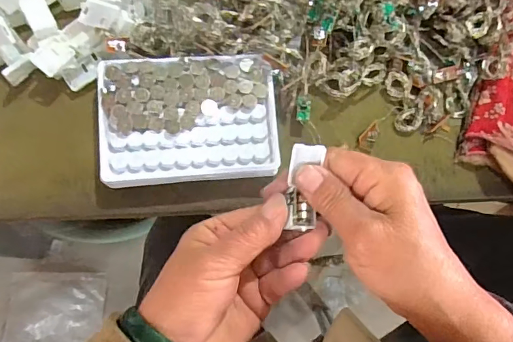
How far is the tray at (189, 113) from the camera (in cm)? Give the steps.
Endpoints: (97, 121), (277, 121)
Actual size ~ 13.6 cm
Size in pixels = 277 - 97 = 180 px
Focal length ~ 430 px
Depth = focal length * actual size / size in pixels = 430 * 13.6 / 180 = 32.5 cm
